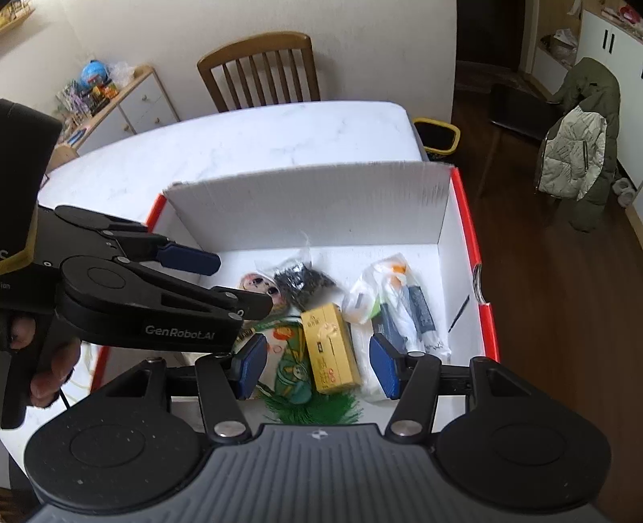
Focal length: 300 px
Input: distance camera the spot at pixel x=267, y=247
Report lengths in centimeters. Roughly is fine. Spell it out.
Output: thirty-four centimetres
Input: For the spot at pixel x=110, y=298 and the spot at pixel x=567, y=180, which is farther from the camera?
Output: the spot at pixel x=567, y=180
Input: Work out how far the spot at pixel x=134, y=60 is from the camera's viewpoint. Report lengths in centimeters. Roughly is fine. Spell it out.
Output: ninety-four centimetres
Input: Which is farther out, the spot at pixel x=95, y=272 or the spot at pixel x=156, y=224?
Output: the spot at pixel x=156, y=224
